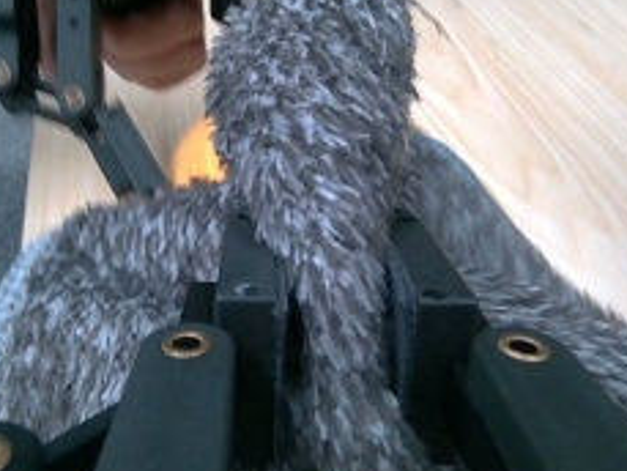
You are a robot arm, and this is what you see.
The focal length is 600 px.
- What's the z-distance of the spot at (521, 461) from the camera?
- 59 millimetres
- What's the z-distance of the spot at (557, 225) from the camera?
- 270 millimetres
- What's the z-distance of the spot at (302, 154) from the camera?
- 85 millimetres
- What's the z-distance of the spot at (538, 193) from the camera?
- 284 millimetres
